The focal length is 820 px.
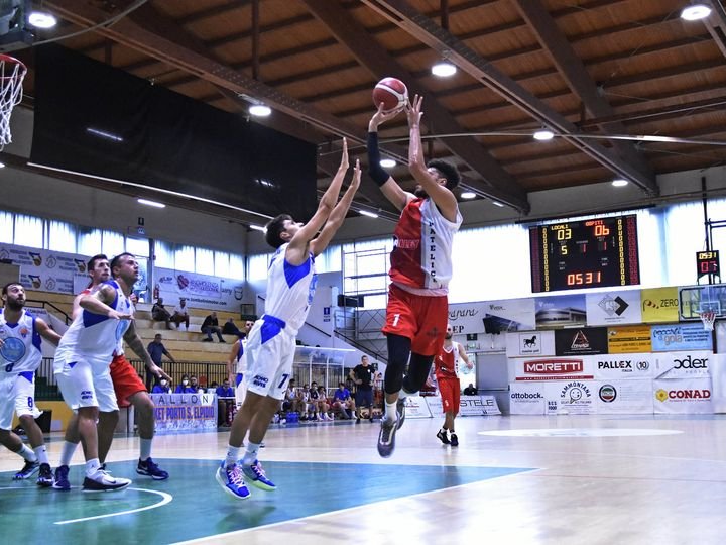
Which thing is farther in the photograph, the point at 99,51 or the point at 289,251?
the point at 99,51

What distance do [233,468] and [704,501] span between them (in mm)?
3102

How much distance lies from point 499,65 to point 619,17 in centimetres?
319

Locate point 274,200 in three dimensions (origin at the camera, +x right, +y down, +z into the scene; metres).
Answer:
(-2.04, -1.67, 18.95)

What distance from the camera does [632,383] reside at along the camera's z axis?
27.2 meters

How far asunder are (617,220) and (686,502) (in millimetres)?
20371

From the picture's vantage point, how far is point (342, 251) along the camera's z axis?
35.5 meters

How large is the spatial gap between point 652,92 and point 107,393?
1907cm

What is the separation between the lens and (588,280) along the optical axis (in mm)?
24932

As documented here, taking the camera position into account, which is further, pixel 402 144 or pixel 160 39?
pixel 402 144

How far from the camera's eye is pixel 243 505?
18.0 ft

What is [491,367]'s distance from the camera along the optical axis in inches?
1255

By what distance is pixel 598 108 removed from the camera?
2160 centimetres

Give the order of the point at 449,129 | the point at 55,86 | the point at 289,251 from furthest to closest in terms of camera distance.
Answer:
the point at 449,129
the point at 55,86
the point at 289,251

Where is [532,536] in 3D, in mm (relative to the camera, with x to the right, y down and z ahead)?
(856, 1328, 4128)

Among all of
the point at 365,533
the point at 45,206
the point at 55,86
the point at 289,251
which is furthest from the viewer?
the point at 45,206

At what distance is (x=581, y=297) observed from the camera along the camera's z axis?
29.2 metres

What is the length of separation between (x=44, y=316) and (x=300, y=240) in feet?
61.6

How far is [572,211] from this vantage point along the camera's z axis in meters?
30.1

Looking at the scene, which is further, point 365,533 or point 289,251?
point 289,251

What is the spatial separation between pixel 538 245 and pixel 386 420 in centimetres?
2034

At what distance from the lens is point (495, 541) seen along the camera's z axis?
4.03 m

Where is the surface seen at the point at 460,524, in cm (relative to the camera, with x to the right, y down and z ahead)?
(54, 140, 456)
